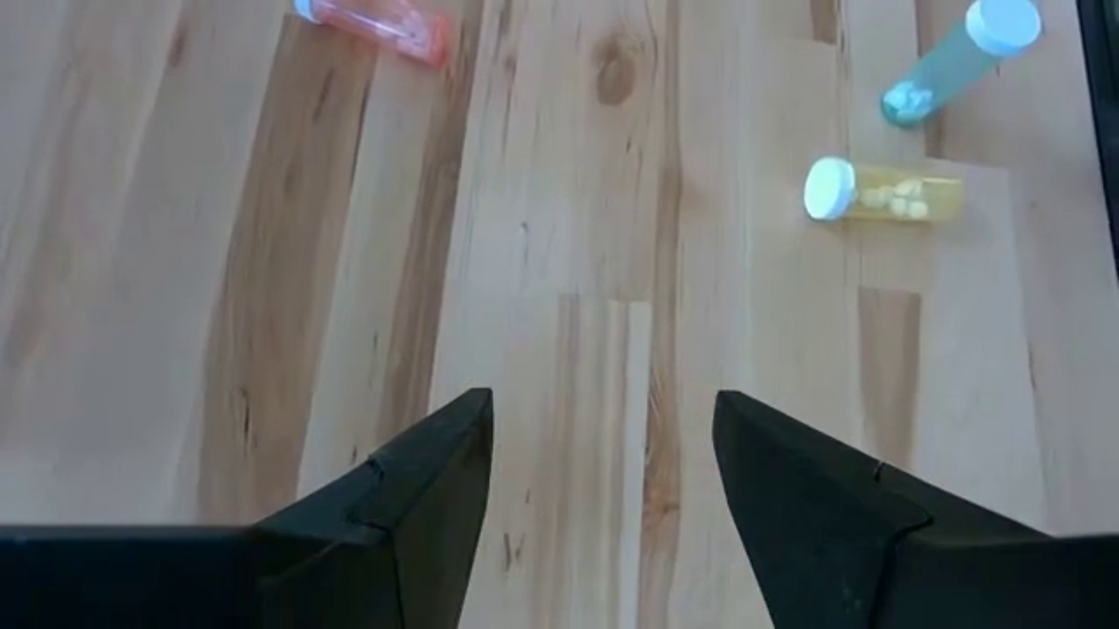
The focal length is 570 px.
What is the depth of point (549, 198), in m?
0.243
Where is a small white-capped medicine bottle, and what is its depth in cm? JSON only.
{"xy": [852, 191], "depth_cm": 23.6}
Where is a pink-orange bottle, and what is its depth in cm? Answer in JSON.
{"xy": [410, 28], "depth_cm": 24.8}
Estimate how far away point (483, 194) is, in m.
0.240
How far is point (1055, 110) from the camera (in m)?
0.285
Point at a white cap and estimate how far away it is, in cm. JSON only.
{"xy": [1016, 35], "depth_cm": 21.4}
